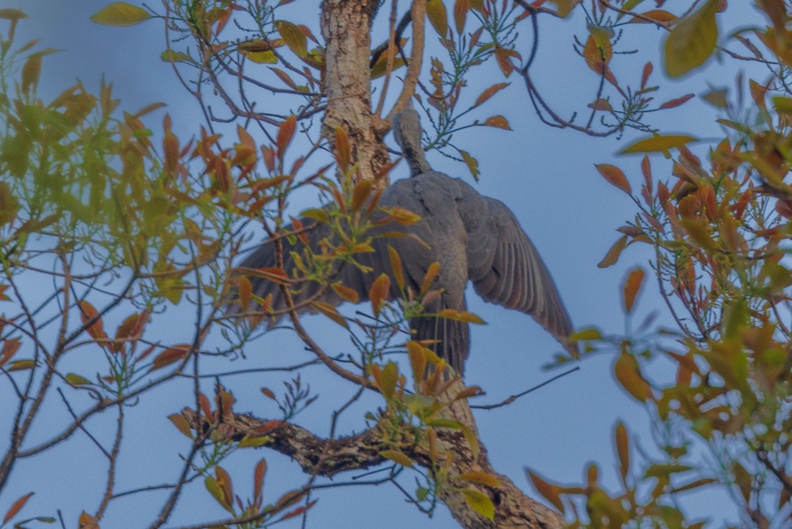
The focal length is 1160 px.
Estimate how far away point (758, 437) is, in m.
1.538
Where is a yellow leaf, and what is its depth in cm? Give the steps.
Location: (658, 144)
Endpoints: (622, 150), (695, 139)
Size in the image = √((695 - 622)² + (150 - 139)²) = 74 px
Physical size ≈ 9.4 cm
Depth = focal length · physical size / size in the image = 1160 · 9.4 / 74 = 147.4 cm
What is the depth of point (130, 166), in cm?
178.3
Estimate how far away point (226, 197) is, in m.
1.822
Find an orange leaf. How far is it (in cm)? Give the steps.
Location: (622, 449)
Endpoints: (620, 422), (625, 478)
Size in the image = √((625 - 620)² + (478 - 422)²) = 56 px
Physical size ≈ 7.6 cm
Depth = focal length · physical size / size in the image = 1160 · 7.6 / 56 = 157.4 cm
